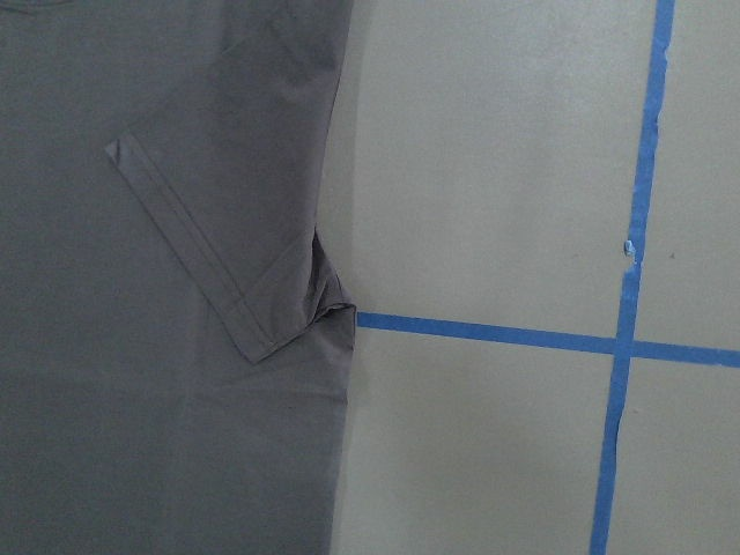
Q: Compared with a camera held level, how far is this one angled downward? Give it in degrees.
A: 82
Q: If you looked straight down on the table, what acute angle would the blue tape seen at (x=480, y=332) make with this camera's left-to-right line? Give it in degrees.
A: 5
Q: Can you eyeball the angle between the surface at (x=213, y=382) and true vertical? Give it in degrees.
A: 89
